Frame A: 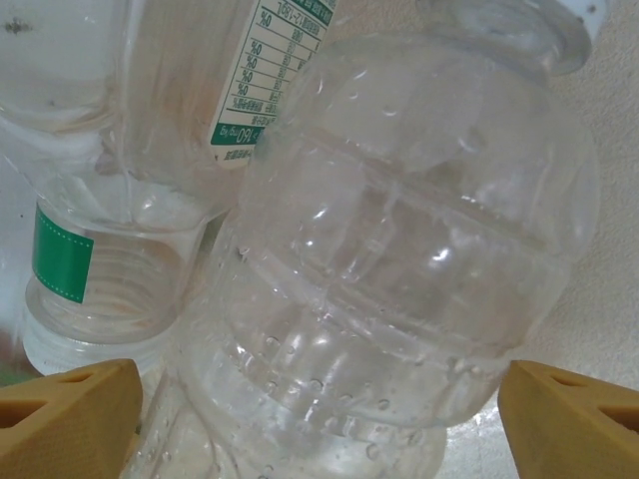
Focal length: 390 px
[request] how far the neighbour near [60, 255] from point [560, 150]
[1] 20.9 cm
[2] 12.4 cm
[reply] 2
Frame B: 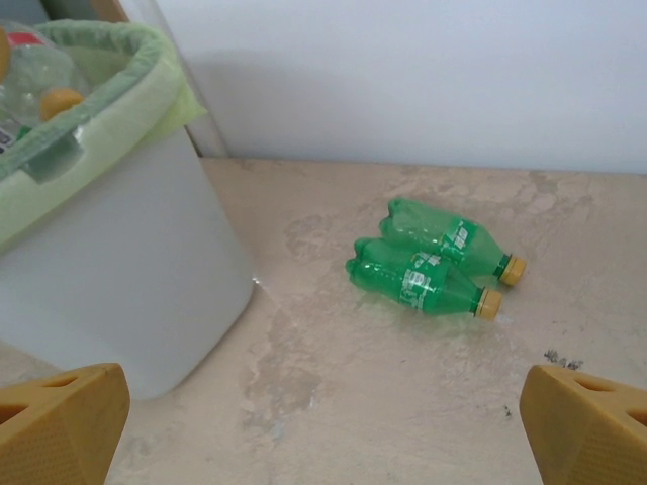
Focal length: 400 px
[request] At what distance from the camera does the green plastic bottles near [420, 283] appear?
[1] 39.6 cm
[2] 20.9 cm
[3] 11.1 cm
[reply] 1
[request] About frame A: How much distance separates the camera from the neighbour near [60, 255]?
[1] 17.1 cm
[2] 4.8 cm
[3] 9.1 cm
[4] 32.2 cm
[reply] 3
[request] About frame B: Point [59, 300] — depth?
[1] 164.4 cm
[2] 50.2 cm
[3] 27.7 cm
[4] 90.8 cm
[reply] 3
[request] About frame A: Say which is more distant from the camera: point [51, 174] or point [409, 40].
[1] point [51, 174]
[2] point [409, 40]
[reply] 2
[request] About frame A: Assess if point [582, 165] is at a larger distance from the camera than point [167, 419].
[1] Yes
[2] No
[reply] 2
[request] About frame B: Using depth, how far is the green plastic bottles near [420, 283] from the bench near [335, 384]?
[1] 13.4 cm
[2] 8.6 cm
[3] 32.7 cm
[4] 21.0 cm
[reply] 1
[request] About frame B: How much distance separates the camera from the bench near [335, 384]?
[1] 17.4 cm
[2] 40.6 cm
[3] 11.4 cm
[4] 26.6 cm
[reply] 2
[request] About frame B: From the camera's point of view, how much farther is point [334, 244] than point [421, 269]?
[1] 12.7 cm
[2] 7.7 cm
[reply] 1
